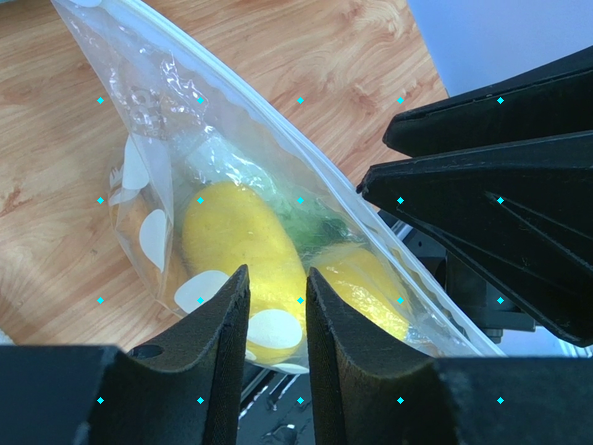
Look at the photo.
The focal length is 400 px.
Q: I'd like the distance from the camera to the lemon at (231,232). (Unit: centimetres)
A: ~18.7 cm
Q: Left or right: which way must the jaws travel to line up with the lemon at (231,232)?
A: left
